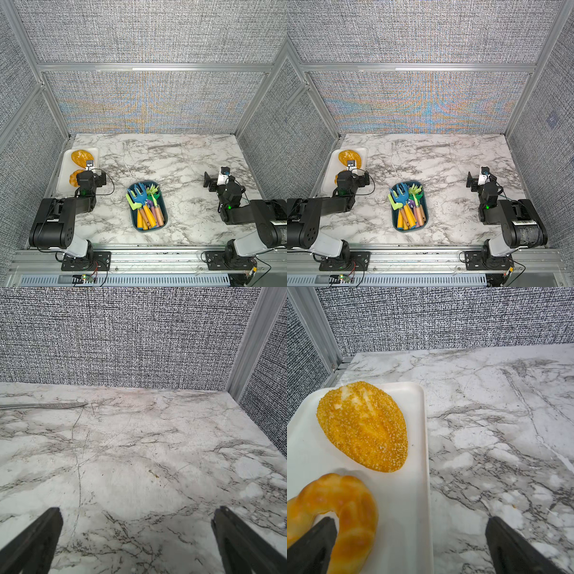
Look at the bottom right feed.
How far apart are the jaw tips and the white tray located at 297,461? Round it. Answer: About 20 cm.
